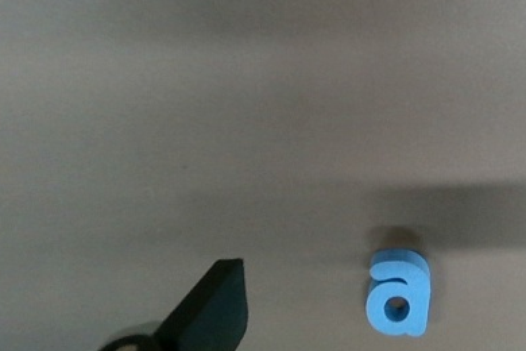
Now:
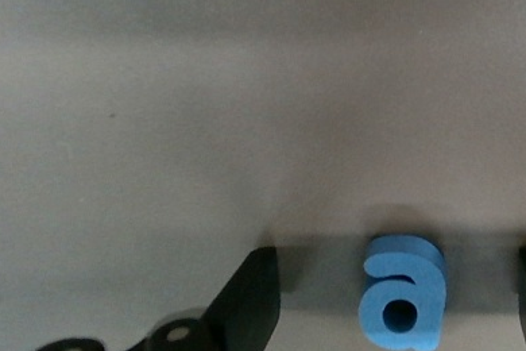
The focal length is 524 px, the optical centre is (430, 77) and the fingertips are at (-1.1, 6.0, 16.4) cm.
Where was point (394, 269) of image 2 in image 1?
[392, 273]
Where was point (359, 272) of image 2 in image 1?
[365, 275]
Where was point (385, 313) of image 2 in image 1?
[385, 307]
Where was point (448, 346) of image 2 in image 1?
[433, 331]
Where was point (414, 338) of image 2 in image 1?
[408, 325]
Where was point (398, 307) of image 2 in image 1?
[395, 302]
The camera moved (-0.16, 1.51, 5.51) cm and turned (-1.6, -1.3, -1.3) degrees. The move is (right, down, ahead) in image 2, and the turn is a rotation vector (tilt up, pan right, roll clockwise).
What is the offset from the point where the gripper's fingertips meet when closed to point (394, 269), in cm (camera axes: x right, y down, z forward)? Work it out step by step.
Match in image 1: (392, 273)
Lens distortion: small
Without the rotation = (392, 273) rotated by (1.6, 1.3, 1.3) degrees = (400, 255)
Parallax in y = 255 - 269 = -14 px
Pixels from centre = 255 - 77 = 178 px
Depth = (focal length * move down - pixels from centre * move ahead) / parallax = (524 * 1.51 - 178 * 5.51) / (-14) = (791.24 - 980.78) / (-14) = -189.54 / (-14) = 13.5 cm
Right of the camera = (x - centre x) * depth / focal length = (394 - 430) * 13.5 / 524 = -0.9 cm
Down from the camera = (y - centre y) * depth / focal length = (269 - 77) * 13.5 / 524 = 4.9 cm
From the fingertips = (right, down, depth) - fingertips = (-0.9, 4.9, 13.5) - (-1.1, 6.0, 16.4) = (0.2, -1.1, -2.9) cm
Between the fingers? maybe
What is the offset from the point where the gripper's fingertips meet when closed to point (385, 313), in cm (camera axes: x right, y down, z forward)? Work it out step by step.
Match in image 1: (385, 307)
Lens distortion: small
Without the rotation = (385, 307) rotated by (1.6, 1.3, 1.3) degrees = (392, 288)
Parallax in y = 288 - 313 = -25 px
Pixels from centre = 288 - 77 = 211 px
Depth = (focal length * move down - pixels from centre * move ahead) / parallax = (524 * 1.51 - 211 * 5.51) / (-25) = (791.24 - 1162.61) / (-25) = -371.37 / (-25) = 14.9 cm
Right of the camera = (x - centre x) * depth / focal length = (385 - 430) * 14.9 / 524 = -1.3 cm
Down from the camera = (y - centre y) * depth / focal length = (313 - 77) * 14.9 / 524 = 6.7 cm
From the fingertips = (right, down, depth) - fingertips = (-1.3, 6.7, 14.9) - (-1.1, 6.0, 16.4) = (-0.2, 0.7, -1.5) cm
Between the fingers? yes
